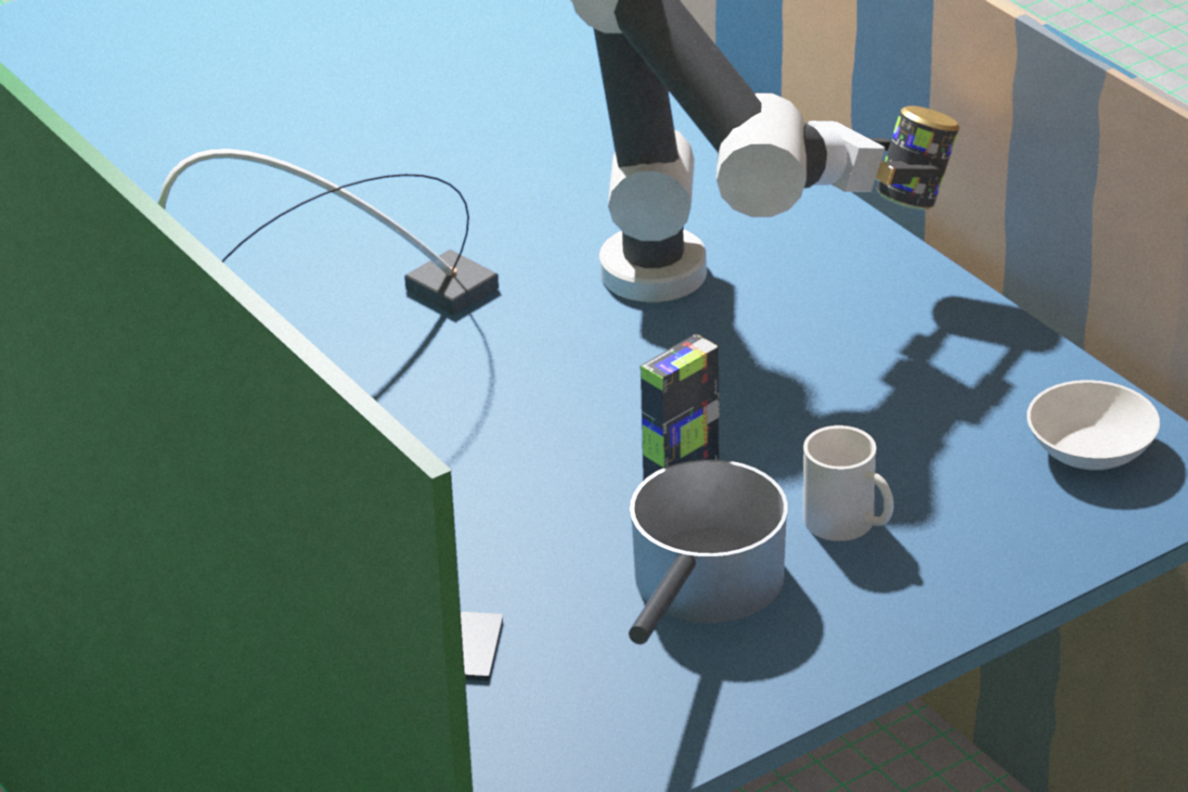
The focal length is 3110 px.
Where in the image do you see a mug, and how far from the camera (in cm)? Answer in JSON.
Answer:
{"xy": [842, 484], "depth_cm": 342.8}

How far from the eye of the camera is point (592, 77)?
433.0 cm

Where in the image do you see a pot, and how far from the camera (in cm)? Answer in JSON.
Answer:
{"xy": [706, 543], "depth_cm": 347.0}

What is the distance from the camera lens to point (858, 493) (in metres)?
3.44

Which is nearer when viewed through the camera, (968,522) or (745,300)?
(968,522)

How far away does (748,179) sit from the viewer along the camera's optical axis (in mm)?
3561

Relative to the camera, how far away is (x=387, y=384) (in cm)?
374.4

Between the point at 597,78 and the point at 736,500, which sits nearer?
the point at 736,500

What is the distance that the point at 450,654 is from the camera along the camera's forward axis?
9.290 ft

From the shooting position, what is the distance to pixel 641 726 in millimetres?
3232

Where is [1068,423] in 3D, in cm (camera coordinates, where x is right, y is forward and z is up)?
(55.3, 362.6, -3.2)

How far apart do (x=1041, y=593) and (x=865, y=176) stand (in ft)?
1.90

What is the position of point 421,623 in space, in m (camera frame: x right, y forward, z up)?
(-0.158, 2.847, -0.208)

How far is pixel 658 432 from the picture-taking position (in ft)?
11.39

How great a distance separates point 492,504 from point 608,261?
466 millimetres

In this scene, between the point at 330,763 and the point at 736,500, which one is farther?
the point at 736,500

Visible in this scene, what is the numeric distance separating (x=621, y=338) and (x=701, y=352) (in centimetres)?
36.2

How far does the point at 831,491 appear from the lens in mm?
3435

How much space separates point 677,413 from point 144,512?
0.60 meters
